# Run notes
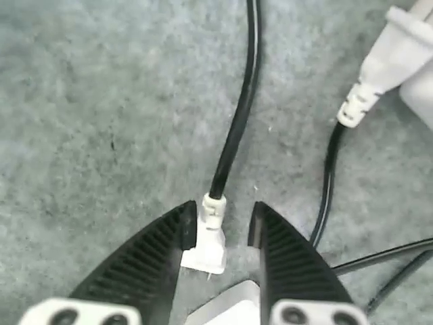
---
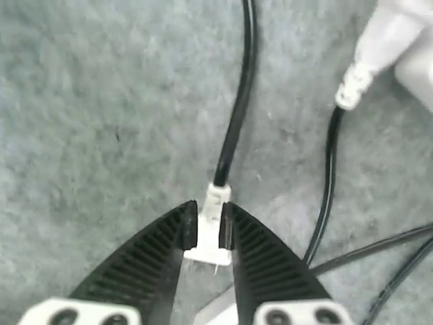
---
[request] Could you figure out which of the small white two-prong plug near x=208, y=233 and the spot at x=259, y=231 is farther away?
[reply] small white two-prong plug near x=208, y=233
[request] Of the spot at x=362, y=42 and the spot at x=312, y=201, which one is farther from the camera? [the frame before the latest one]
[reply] spot at x=312, y=201
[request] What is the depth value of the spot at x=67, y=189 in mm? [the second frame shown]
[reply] 152
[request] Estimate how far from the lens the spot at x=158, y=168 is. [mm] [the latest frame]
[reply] 144
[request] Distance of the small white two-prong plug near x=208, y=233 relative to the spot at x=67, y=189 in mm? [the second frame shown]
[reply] 73
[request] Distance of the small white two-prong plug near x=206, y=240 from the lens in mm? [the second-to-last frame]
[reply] 145
